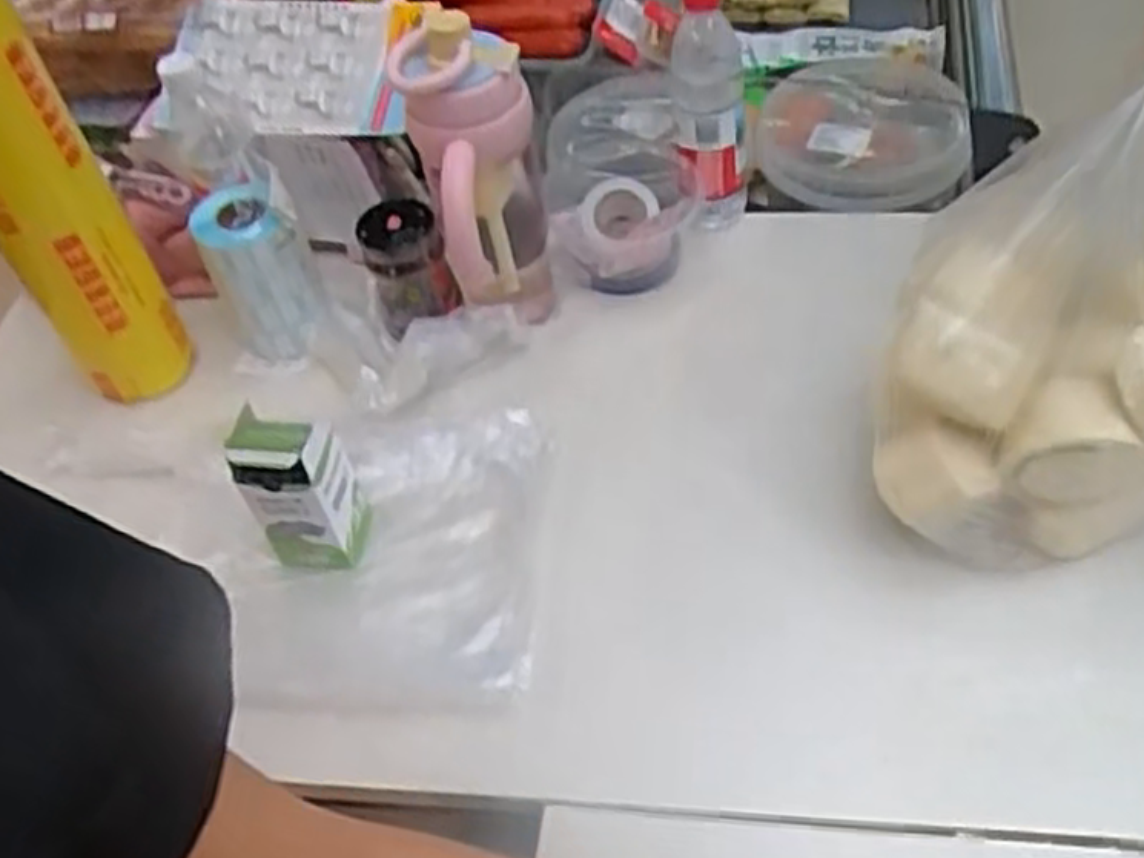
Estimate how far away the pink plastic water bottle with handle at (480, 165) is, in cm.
92.3
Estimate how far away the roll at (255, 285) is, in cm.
98.7
